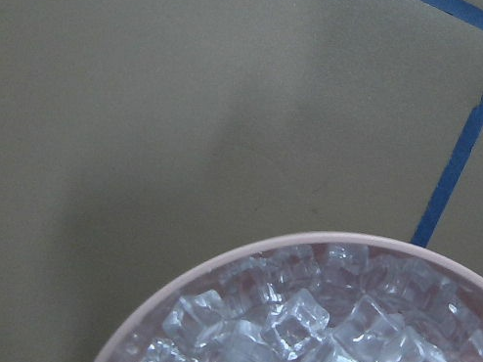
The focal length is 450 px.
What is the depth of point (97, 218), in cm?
25.8
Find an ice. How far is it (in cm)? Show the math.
Location: (292, 333)
Endpoints: (272, 348), (320, 306)
Apparent span = sqrt((320 - 272)^2 + (348 - 306)^2) = 64 px
Real span ≈ 3.0 cm
Distance from the camera = focal length * real span / apparent span = 450 * 3.0 / 64 = 21.1 cm
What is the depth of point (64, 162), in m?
0.26
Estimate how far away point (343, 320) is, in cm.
20.8
